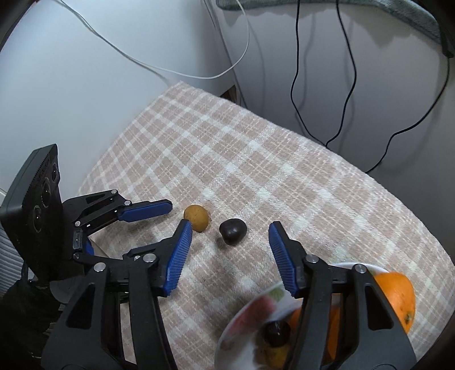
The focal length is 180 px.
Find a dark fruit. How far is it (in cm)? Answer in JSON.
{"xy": [233, 227], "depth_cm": 15.2}
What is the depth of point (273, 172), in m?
0.18
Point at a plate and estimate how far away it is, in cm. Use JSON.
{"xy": [250, 313], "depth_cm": 10.5}
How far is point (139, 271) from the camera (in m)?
0.07
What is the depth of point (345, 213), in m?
0.14
